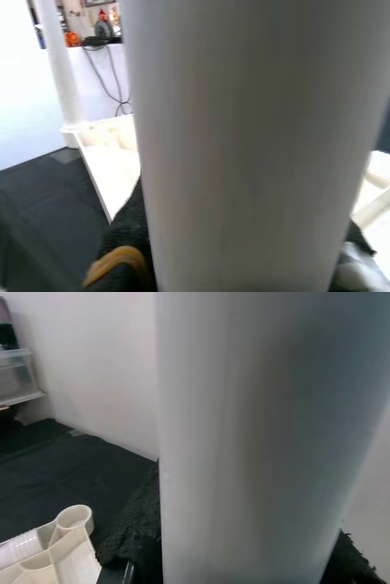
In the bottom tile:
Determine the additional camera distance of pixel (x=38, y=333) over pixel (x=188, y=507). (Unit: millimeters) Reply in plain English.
I'd say 669 mm.
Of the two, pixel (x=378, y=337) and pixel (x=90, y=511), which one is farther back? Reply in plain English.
Farther: pixel (x=90, y=511)
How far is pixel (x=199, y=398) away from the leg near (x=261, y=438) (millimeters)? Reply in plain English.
The distance is about 15 mm.
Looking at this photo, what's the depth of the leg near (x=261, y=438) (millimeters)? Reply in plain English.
49 mm or so.
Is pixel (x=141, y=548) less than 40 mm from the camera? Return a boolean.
false
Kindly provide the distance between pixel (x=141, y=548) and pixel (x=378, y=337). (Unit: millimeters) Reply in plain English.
It's about 67 mm.
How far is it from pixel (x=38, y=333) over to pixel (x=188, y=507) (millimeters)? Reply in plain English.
It's about 877 mm.
